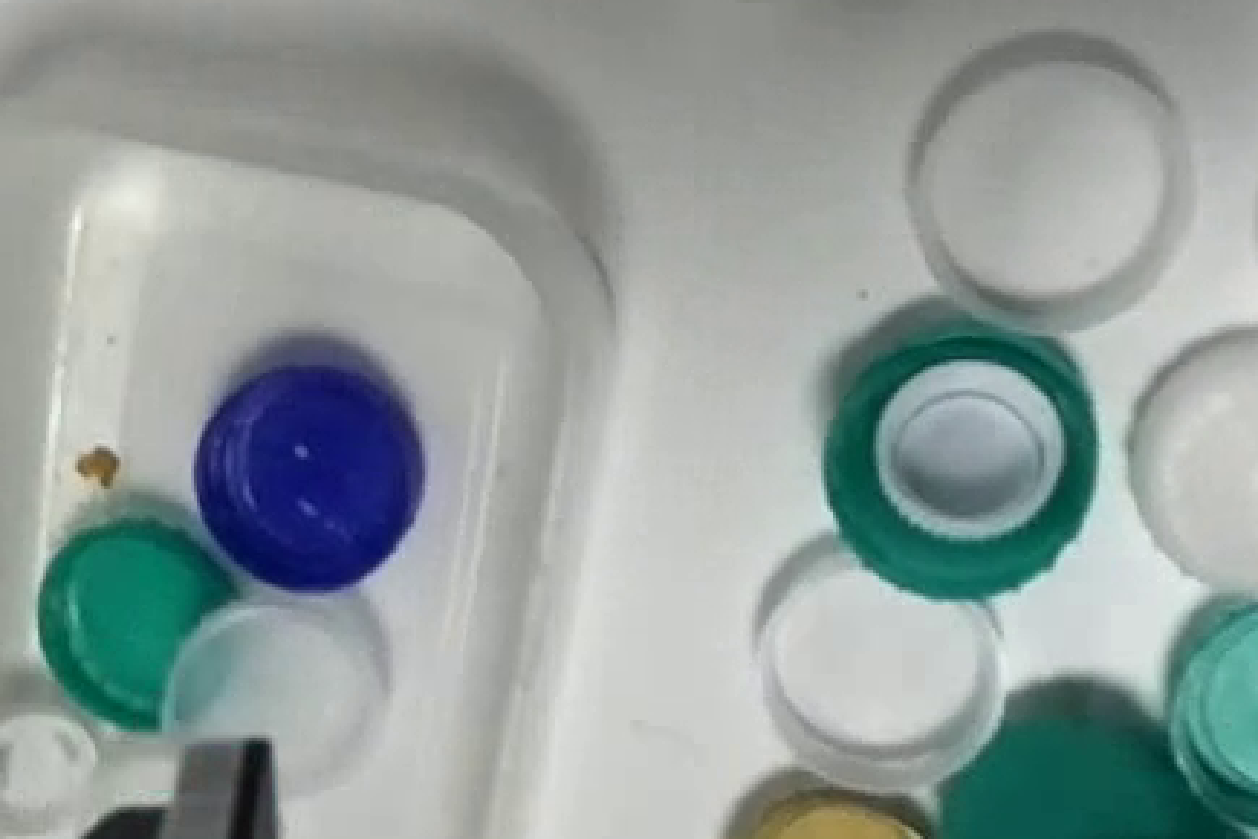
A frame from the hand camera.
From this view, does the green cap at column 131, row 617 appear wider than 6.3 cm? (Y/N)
N
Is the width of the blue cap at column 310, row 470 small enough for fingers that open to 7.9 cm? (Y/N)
Y
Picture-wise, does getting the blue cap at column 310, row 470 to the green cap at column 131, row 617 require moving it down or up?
down
